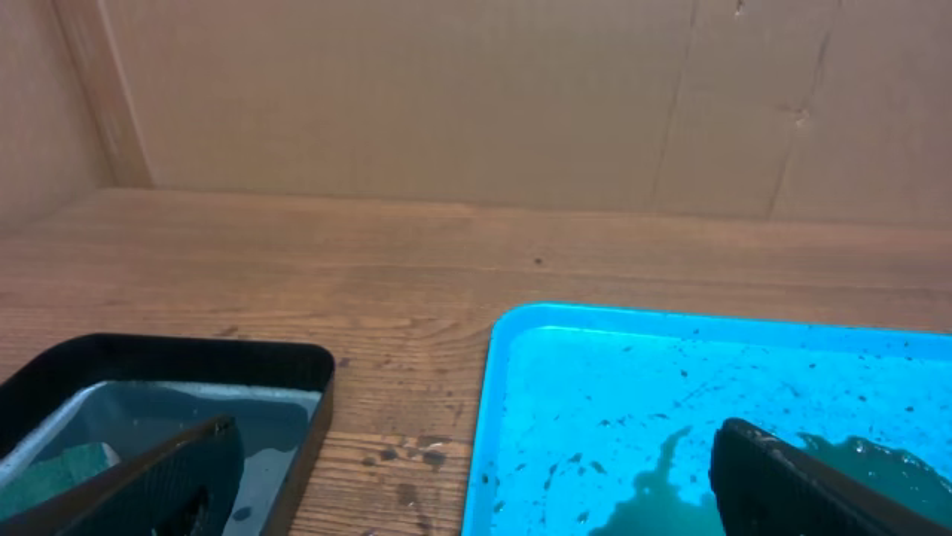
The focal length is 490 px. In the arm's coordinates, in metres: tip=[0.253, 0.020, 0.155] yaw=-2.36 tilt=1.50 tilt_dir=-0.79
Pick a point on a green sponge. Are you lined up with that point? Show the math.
Green sponge: at (84, 460)
Where the gripper would land, going straight down: below the picture
Offset right in the picture ≈ -0.192 m
Offset up in the picture ≈ 0.093 m
Picture right, in the arm's axes = (cos(yaw), sin(yaw)) = (cos(-2.36), sin(-2.36)) = (-0.710, -0.704)
Picture up, in the arm's axes = (-sin(yaw), cos(yaw)) = (0.704, -0.710)
Move = offset right · picture right + offset up · picture up = -0.192 · (-0.710, -0.704) + 0.093 · (0.704, -0.710) = (0.202, 0.069) m
New position = tip + move = (0.253, 0.020) + (0.202, 0.069) = (0.455, 0.089) m
Distance to move = √(0.202² + 0.069²) = 0.213 m
Lined up (within 0.02 m)? 0.213 ≥ 0.02, so no
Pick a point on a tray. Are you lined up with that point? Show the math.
Tray: at (616, 384)
Where the gripper would land, going straight down: below the picture
Offset right in the picture ≈ 0.103 m
Offset up in the picture ≈ 0.185 m
Picture right, in the arm's axes = (cos(yaw), sin(yaw)) = (cos(-2.36), sin(-2.36)) = (-0.710, -0.704)
Picture up, in the arm's axes = (-sin(yaw), cos(yaw)) = (0.704, -0.710)
Move = offset right · picture right + offset up · picture up = 0.103 · (-0.710, -0.704) + 0.185 · (0.704, -0.710) = (0.057, -0.204) m
New position = tip + move = (0.253, 0.020) + (0.057, -0.204) = (0.310, -0.184) m
Distance to move = √(0.057² + (-0.204)²) = 0.212 m
Lined up (within 0.02 m)? 0.212 ≥ 0.02, so no
